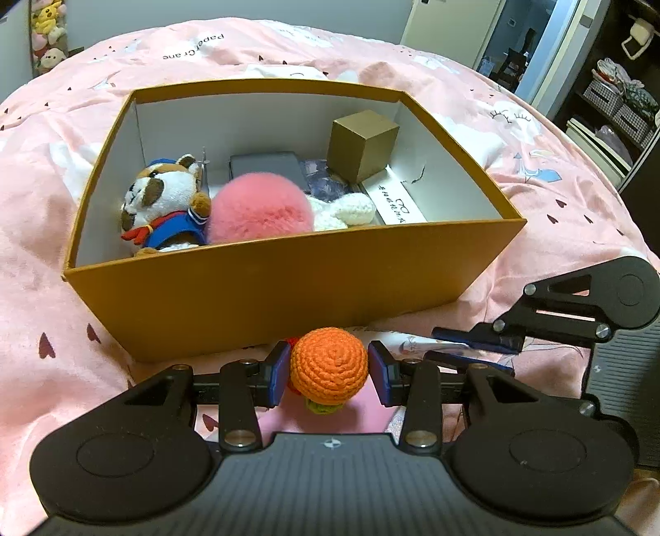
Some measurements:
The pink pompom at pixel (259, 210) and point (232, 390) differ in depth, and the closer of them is point (232, 390).
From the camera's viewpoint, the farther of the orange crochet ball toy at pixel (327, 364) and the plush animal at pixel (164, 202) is the plush animal.
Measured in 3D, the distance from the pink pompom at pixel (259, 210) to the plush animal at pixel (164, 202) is 0.062 meters.
